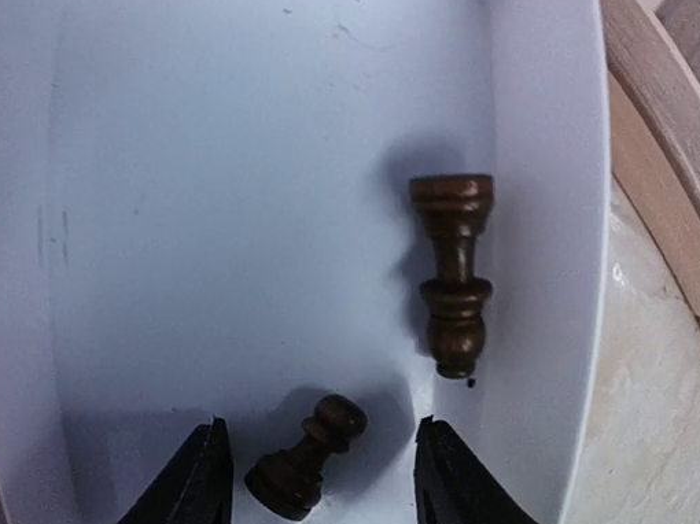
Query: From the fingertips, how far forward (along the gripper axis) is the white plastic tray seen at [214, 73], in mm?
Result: 37 millimeters
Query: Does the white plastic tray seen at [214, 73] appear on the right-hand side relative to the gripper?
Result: No
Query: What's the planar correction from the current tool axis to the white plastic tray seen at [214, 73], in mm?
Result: Left: 22 millimeters, up: 69 millimeters
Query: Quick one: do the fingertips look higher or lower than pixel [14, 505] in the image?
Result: Higher
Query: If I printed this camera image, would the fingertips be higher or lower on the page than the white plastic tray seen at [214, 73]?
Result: Lower
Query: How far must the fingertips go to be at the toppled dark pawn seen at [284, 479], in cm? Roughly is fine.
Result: 1 centimeter
